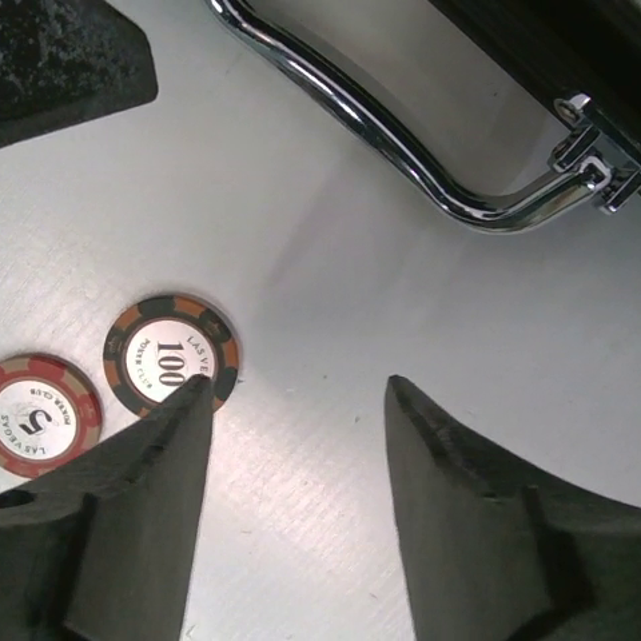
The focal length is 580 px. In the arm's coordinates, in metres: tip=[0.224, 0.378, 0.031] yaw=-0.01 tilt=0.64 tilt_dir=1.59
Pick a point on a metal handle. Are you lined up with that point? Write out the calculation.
Metal handle: pixel (498, 214)
Where the gripper would land if lowered vertically: (301, 357)
Error right in the image ≈ 0.052 m
Error up in the image ≈ 0.044 m
Image right, in the arm's axes = (cos(yaw), sin(yaw)) = (cos(-0.01), sin(-0.01)) = (1.000, -0.010)
Image up, in the arm's axes = (-sin(yaw), cos(yaw)) = (0.010, 1.000)
Move = error right × image right + error up × image up = 0.052 × (1.000, -0.010) + 0.044 × (0.010, 1.000) = (0.052, 0.043) m
New position = tip + move = (0.224, 0.378) + (0.052, 0.043) = (0.276, 0.421) m
Distance to move = √(0.052² + 0.043²) = 0.067 m
Lined up (within 0.02 m)? 0.067 ≥ 0.02, so no
